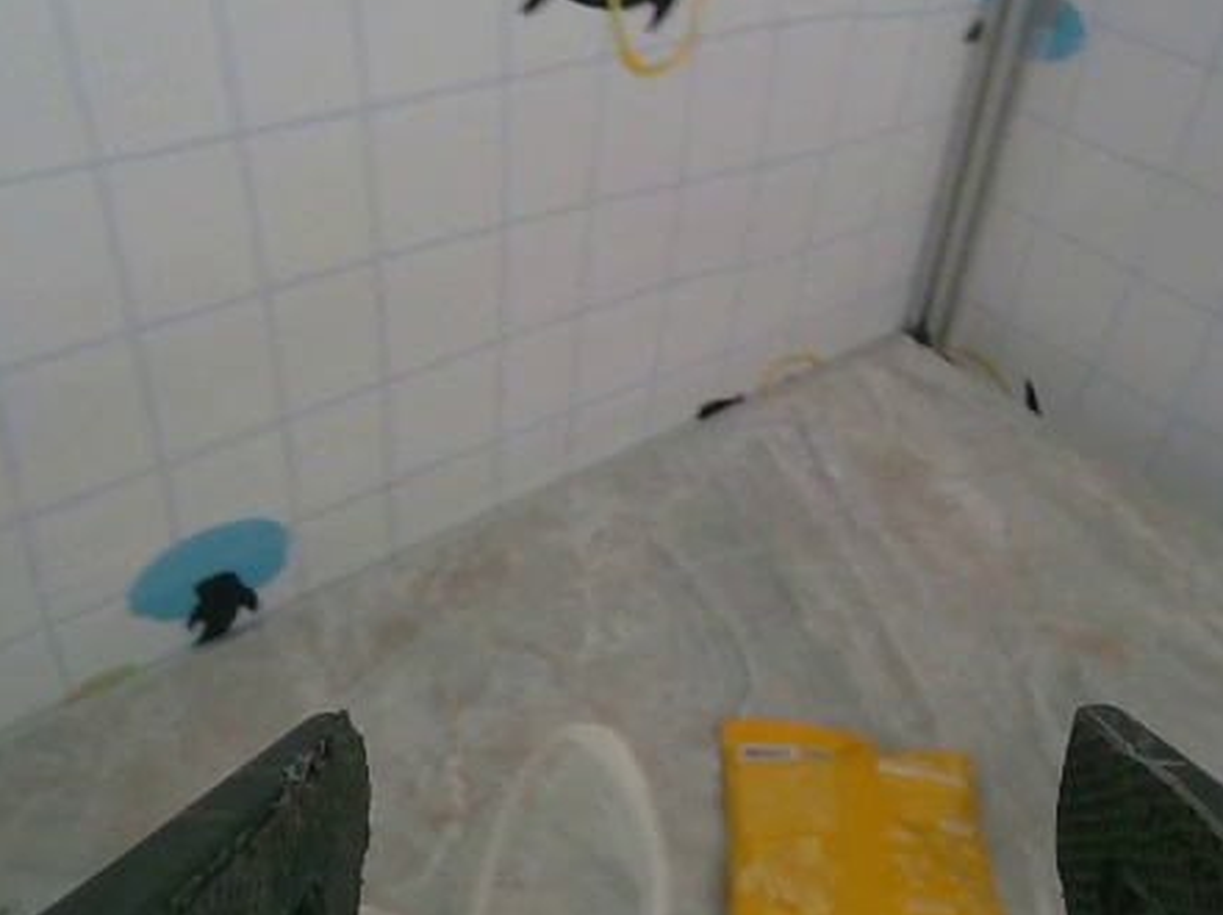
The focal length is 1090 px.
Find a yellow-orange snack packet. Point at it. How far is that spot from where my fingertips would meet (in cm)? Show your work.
Where the fingertips would meet: at (713, 767), depth ~ 9.6 cm
Yellow-orange snack packet: at (863, 894), depth ~ 49.1 cm
Forward = object depth - fingertip depth = 49.1 - 9.6 = 39.5 cm
Right of the fingertips ~ 7.4 cm
Down from the fingertips ~ 19.4 cm
Straight-line distance = sqrt(forward**2 + right**2 + down**2) = sqrt(39.5**2 + 7.4**2 + 19.4**2) = 44.6 cm
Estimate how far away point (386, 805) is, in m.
0.53
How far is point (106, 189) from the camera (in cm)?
46.6
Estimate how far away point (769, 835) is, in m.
0.52
